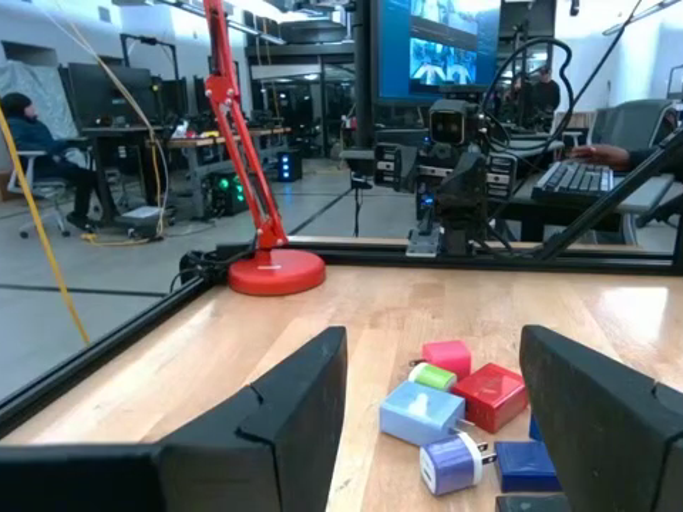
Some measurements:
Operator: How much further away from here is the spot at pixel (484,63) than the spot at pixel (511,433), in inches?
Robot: Roughly 43.2 in farther from the camera.
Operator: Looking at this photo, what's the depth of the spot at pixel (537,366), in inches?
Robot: 3.6 in, roughly.
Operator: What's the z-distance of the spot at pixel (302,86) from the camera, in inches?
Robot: The camera is 215.7 in from the spot at pixel (302,86).
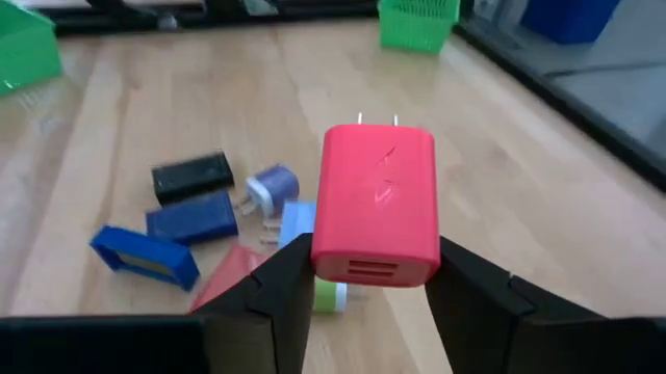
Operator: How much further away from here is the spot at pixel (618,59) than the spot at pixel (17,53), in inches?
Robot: Roughly 90.9 in farther from the camera.
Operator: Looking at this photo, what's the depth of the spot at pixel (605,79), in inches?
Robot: 95.5 in, roughly.
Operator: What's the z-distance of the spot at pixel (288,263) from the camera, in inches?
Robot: The camera is 3.2 in from the spot at pixel (288,263).
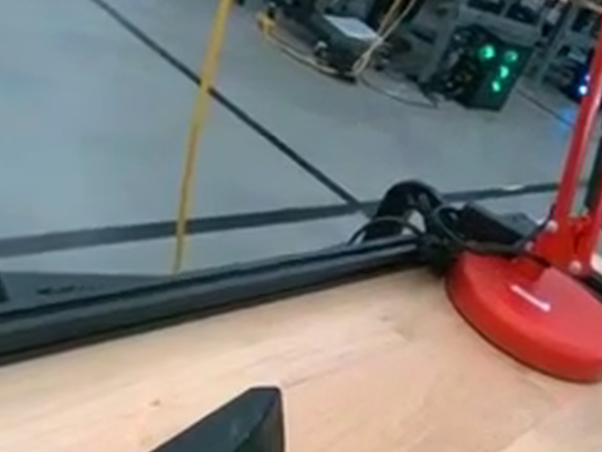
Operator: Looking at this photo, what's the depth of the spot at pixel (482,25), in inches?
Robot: 188.9 in, roughly.
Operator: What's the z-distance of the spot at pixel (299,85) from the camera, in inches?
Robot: The camera is 154.3 in from the spot at pixel (299,85).
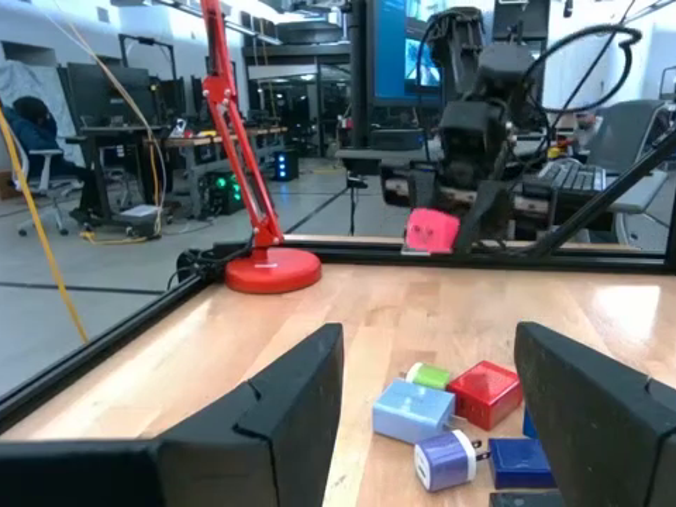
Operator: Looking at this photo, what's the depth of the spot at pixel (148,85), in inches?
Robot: 172.3 in, roughly.
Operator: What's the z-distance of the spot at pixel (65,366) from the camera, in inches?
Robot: The camera is 18.5 in from the spot at pixel (65,366).
